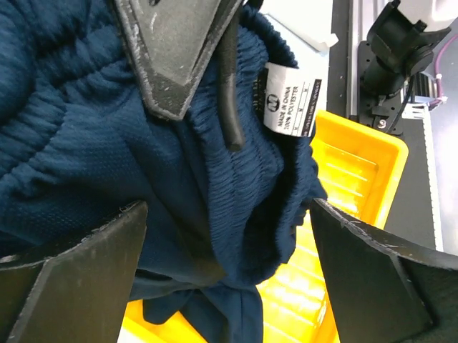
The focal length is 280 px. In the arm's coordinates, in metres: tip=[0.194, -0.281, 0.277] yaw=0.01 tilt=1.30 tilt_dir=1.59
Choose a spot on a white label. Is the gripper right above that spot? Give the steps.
White label: pixel (291, 88)
Spot straight below the gripper: (227, 206)
Error right in the picture ≈ 0.031 m
Error up in the picture ≈ 0.039 m
Picture right, in the arm's axes = (cos(yaw), sin(yaw)) = (cos(0.01), sin(0.01)) = (1.000, 0.010)
Picture up, in the arm's axes = (-sin(yaw), cos(yaw)) = (-0.010, 1.000)
Move = error right × picture right + error up × picture up = 0.031 × (1.000, 0.010) + 0.039 × (-0.010, 1.000) = (0.031, 0.039) m
Goal = tip + move = (0.194, -0.281) + (0.031, 0.039) = (0.225, -0.242) m
Distance to move = √(0.031² + 0.039²) = 0.050 m
Lined up (within 0.02 m)? 0.050 ≥ 0.02, so no
